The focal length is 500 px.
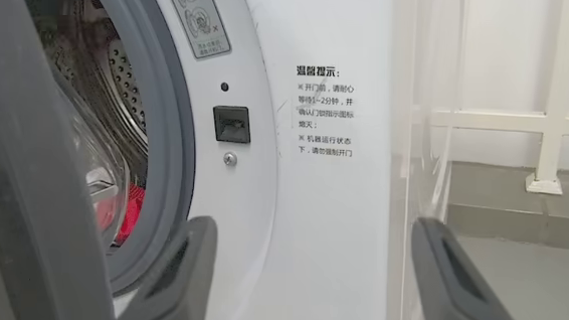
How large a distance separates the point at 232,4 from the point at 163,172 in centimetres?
11.9

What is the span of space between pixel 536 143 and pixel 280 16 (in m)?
0.989

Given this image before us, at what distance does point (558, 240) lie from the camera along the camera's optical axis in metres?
0.947

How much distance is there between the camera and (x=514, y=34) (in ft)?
3.344

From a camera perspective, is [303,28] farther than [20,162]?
Yes

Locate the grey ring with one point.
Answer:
(163, 91)

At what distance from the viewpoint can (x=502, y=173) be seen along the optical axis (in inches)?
43.41

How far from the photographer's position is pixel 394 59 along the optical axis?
235mm

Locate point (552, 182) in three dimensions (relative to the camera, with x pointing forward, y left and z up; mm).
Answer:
(1019, -561, -48)

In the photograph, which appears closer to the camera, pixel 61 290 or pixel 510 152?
pixel 61 290

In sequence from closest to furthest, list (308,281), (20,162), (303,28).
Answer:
(20,162) < (303,28) < (308,281)

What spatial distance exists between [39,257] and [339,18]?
15.9 cm

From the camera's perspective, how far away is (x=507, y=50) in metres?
1.036

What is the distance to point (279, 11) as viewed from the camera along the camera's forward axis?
0.781 feet

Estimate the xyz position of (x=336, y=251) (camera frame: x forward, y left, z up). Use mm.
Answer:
(274, -28, -51)

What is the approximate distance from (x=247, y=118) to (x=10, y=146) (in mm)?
155

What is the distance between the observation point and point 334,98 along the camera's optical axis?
244 mm

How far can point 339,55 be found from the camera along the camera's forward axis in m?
0.236
